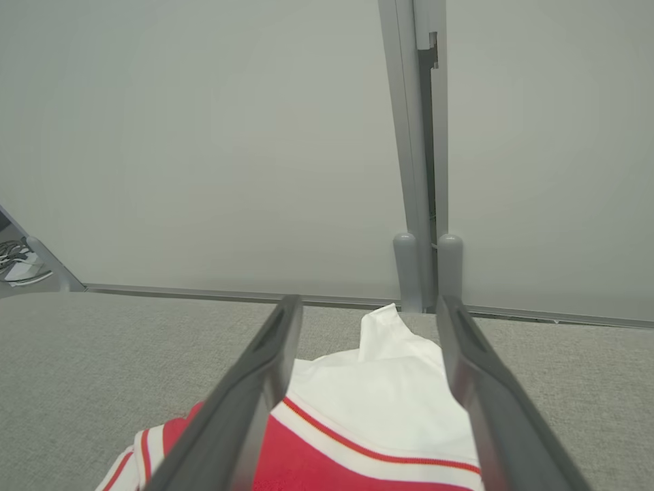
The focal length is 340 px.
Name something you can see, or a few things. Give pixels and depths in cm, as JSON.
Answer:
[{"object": "metal post", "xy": [421, 136], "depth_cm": 43.0}]

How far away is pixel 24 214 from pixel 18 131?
0.278 m

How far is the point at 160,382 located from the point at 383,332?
0.540ft

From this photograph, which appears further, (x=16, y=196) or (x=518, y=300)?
(x=16, y=196)

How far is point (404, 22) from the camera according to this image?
1.197ft

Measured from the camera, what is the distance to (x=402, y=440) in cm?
15.3

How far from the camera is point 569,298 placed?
47.4cm

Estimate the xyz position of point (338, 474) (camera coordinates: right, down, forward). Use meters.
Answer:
(0.005, 0.107, 0.149)

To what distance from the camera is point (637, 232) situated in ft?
1.251

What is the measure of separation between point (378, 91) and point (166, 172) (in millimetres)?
401

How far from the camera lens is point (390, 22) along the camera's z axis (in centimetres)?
36.8

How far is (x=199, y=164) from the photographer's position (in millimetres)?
583

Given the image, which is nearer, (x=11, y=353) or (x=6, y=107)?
(x=11, y=353)

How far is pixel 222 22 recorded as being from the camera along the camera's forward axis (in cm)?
43.4

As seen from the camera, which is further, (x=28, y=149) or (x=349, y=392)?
(x=28, y=149)

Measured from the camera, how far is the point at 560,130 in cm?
35.6

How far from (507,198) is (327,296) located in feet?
1.261

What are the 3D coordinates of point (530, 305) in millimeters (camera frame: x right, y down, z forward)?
(329, 96, 507)
